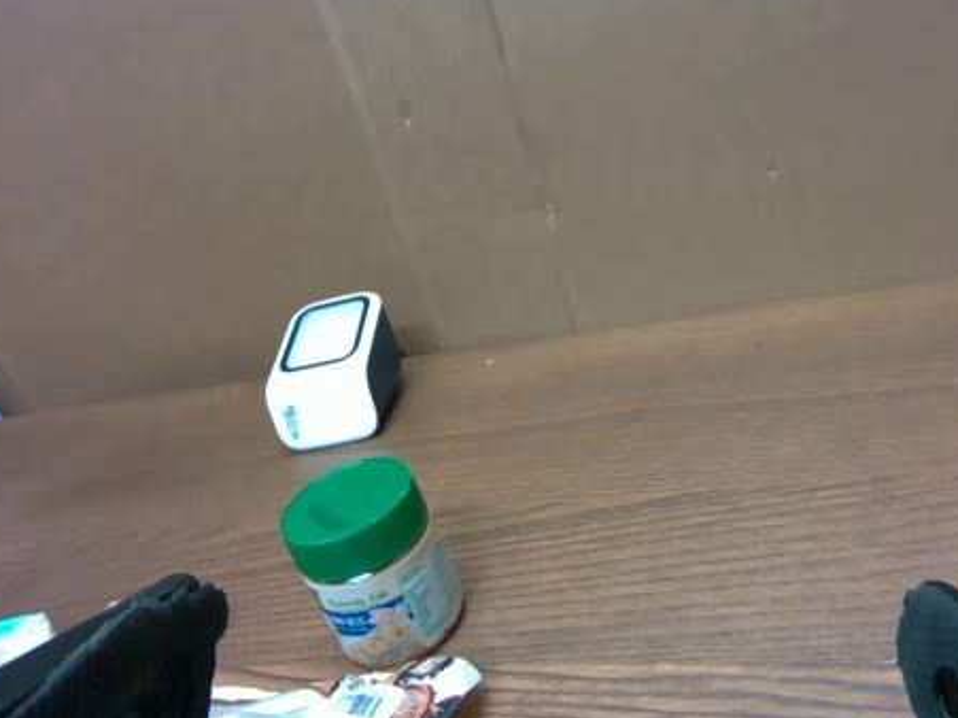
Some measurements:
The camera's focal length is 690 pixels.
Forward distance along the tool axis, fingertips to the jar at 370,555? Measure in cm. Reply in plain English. The axial distance from the jaws to the jar at 370,555 is 17.2 cm.
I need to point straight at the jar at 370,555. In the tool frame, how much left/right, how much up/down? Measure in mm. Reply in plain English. In gripper coordinates, pointing the fingers straight at the jar at 370,555 calls for a shift of 93 mm left and 137 mm down.
